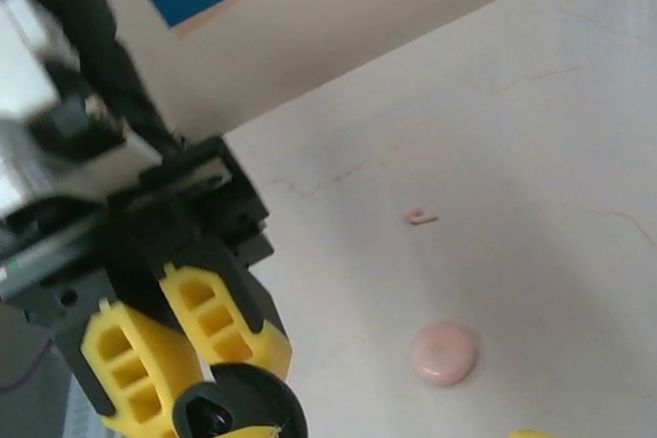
How far away does the small pink disc at column 443, row 348 sit from the point where this was shot?
Options: 10 centimetres | 76 centimetres | 20 centimetres | 39 centimetres
39 centimetres
The small pink disc at column 443, row 348 width?
Options: 2 centimetres | 5 centimetres
5 centimetres
